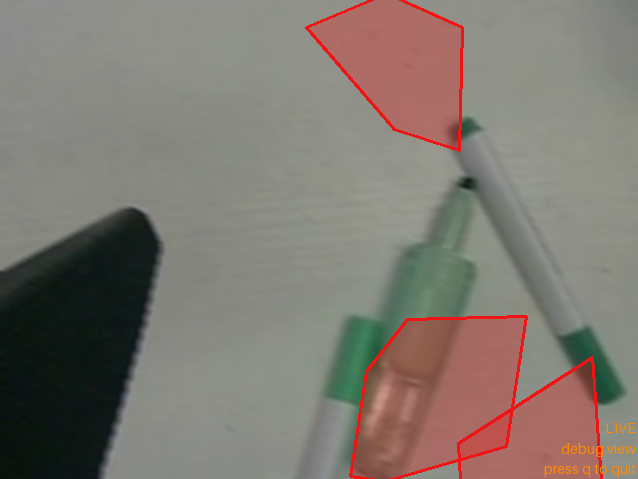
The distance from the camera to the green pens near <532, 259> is 372 millimetres.
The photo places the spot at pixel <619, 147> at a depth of 388 millimetres.
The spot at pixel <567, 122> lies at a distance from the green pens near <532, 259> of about 60 millimetres.
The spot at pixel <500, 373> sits 372 millimetres from the camera.
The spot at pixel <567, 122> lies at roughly 387 millimetres from the camera.
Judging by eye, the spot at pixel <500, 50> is 386 millimetres from the camera.
